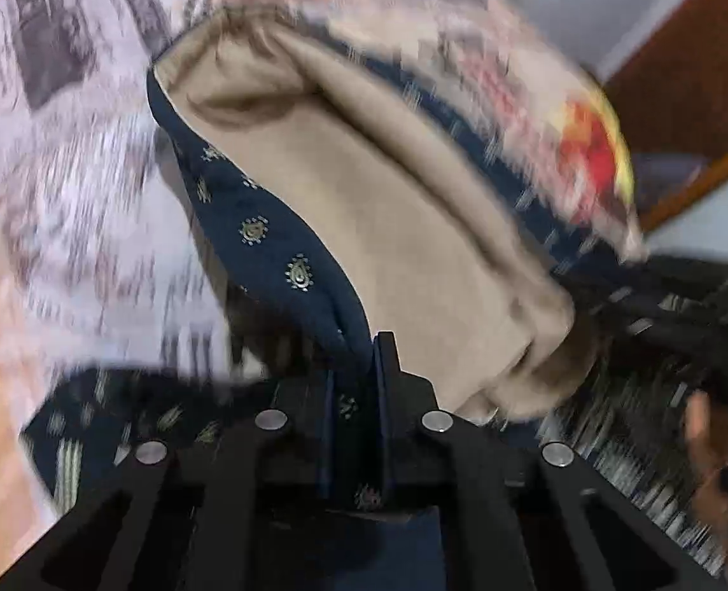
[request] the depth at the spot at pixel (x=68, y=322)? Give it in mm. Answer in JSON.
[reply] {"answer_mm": 164}
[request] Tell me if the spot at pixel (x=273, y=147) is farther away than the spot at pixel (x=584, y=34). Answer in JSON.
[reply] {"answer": false}
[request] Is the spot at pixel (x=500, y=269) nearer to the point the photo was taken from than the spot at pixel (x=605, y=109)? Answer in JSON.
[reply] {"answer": true}
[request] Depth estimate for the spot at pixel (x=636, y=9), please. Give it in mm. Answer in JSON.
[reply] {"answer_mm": 1198}
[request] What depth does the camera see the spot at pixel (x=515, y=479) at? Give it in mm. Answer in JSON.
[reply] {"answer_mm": 68}
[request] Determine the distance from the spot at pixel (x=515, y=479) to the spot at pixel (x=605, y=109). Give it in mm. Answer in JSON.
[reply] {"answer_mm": 483}
